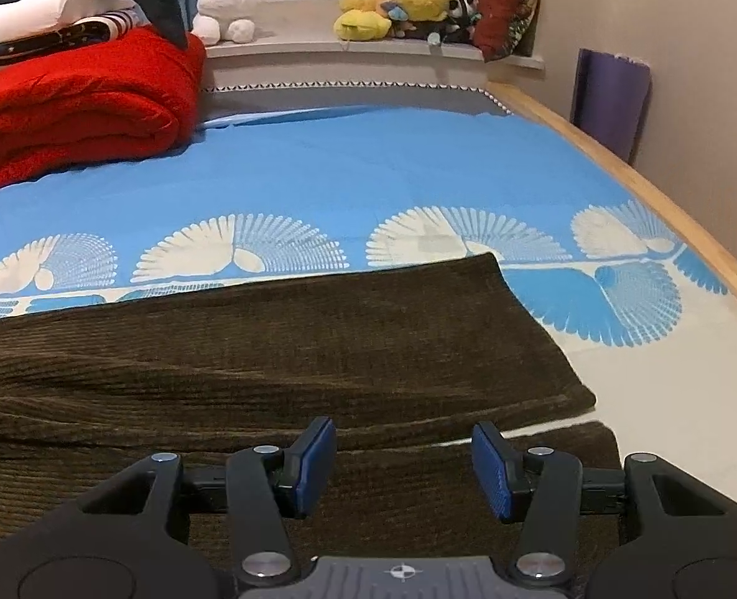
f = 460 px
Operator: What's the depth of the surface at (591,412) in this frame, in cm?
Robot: That's 37.6 cm.
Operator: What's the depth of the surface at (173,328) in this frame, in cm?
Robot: That's 43.7 cm.
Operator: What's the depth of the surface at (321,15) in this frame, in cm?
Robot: That's 158.7 cm.
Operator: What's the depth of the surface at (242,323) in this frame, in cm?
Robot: That's 44.5 cm.
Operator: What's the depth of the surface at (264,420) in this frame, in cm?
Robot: That's 35.4 cm.
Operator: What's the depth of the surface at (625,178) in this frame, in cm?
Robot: That's 73.0 cm.
